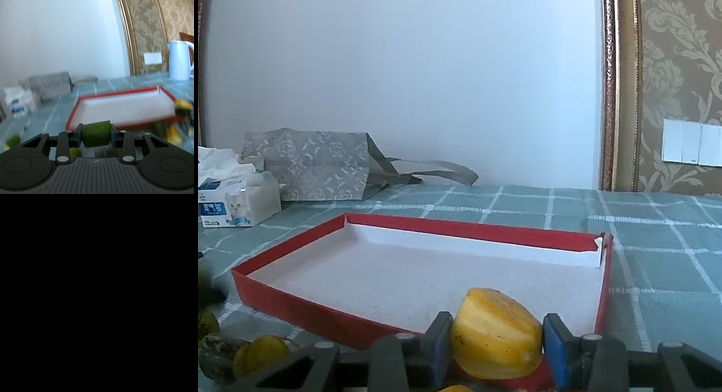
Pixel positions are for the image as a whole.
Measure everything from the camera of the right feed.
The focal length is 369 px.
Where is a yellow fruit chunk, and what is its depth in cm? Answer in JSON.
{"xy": [496, 340], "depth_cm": 12.7}
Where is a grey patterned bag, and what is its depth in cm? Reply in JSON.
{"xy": [312, 164], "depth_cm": 58.3}
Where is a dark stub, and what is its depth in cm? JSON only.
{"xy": [218, 360], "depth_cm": 17.3}
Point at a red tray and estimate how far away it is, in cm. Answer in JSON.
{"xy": [420, 313], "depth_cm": 28.7}
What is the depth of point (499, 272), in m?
0.35
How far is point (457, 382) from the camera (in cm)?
21.0
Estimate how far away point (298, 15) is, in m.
0.78
